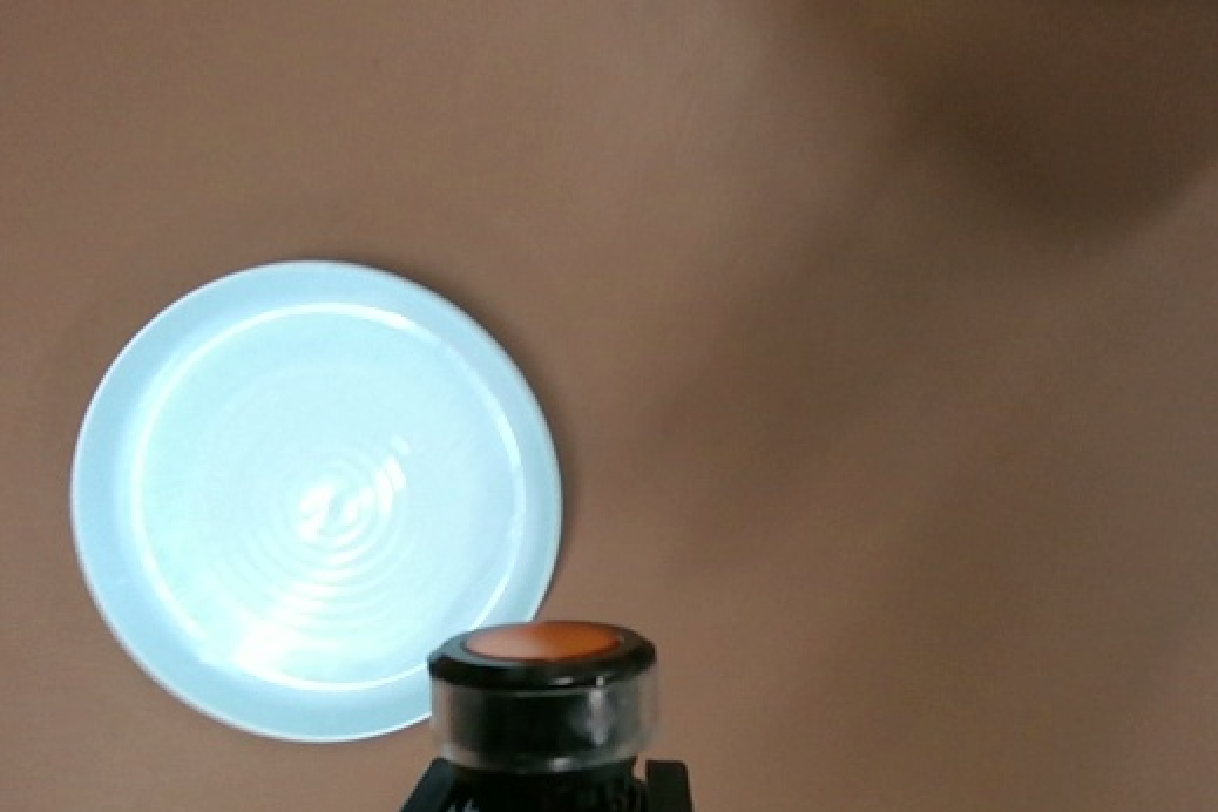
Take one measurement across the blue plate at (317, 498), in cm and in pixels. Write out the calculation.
Real size ≈ 18.6 cm
Edge pixels: (139, 662), (485, 332)
Apparent size = √((485 − 139)² + (662 − 332)²) = 478 px
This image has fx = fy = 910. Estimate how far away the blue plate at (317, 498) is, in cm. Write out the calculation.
Depth = focal length × real size / apparent size = 910 × 18.6 / 478 = 35.4 cm
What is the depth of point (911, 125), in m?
0.362
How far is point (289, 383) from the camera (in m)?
0.354
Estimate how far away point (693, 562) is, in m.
0.377
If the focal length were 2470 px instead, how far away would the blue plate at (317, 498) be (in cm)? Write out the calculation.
Depth = focal length × real size / apparent size = 2470 × 18.6 / 478 = 96.1 cm
